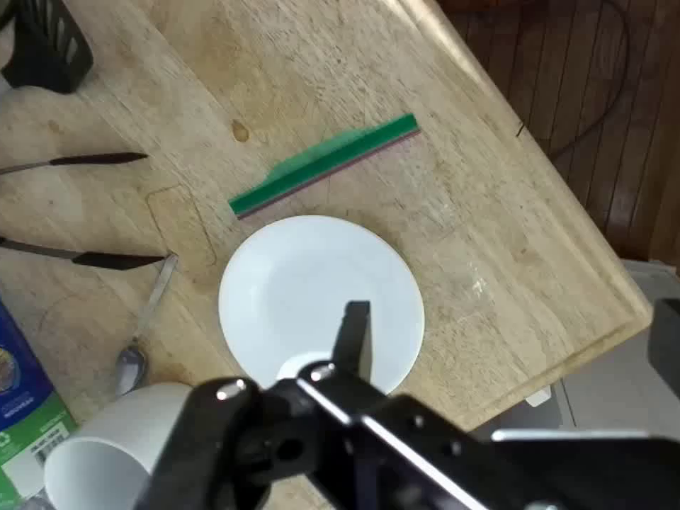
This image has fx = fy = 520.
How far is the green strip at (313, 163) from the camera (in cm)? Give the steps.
True span ≈ 16.7 cm
Opposite edges: (229, 205), (412, 115)
Span in the image = √((412 - 229)² + (205 - 115)²) = 204 px
Distance = focal length · true span / span in the image = 520 · 16.7 / 204 = 42.6 cm
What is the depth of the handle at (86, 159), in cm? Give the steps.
True span ≈ 8.4 cm
Opposite edges: (49, 162), (146, 156)
Span in the image = √((146 - 49)² + (162 - 156)²) = 97 px
Distance = focal length · true span / span in the image = 520 · 8.4 / 97 = 45.0 cm
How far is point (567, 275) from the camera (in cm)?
40.6
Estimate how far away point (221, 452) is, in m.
0.090
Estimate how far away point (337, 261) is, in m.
0.421
